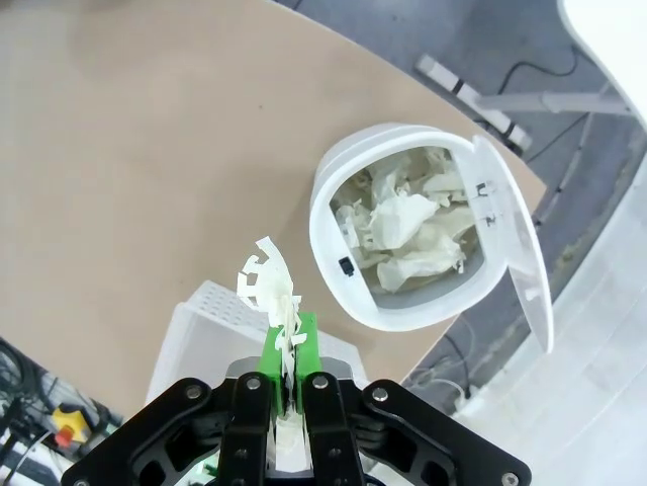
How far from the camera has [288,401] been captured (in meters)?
0.126

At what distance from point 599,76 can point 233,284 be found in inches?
62.40

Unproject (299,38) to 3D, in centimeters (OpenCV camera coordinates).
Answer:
(-2.2, -19.6, 30.1)

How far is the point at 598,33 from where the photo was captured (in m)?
0.287

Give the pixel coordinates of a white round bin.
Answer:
[340,267]

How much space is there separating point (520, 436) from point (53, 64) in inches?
64.33

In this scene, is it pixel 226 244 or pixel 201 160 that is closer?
pixel 201 160

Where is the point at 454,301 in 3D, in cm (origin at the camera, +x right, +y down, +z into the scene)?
(9.5, 3.6, 25.6)

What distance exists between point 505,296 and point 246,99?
1440 millimetres

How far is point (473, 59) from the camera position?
1.079 m

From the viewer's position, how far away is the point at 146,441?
0.258 ft

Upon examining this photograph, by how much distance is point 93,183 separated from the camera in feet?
1.142

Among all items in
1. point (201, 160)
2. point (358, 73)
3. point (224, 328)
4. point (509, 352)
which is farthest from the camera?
point (509, 352)

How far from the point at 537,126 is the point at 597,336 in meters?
0.807

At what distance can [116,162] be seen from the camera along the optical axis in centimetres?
34.0

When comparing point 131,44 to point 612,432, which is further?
point 612,432

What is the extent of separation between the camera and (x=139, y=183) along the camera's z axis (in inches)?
13.78

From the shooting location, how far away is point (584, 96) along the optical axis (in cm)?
59.4
